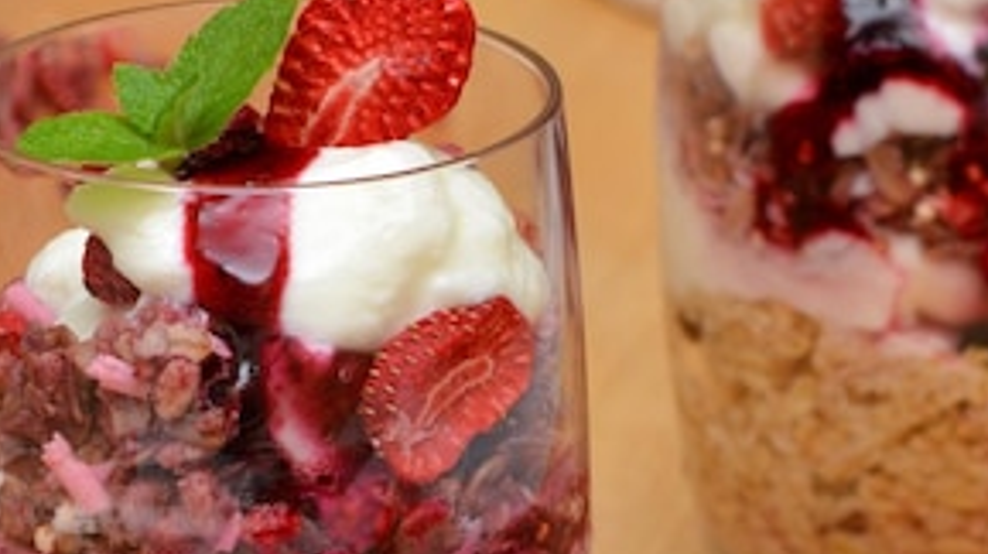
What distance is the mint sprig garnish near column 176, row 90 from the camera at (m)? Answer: 0.540 m
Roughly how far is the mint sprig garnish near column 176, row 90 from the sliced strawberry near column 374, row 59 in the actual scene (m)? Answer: 0.023 m
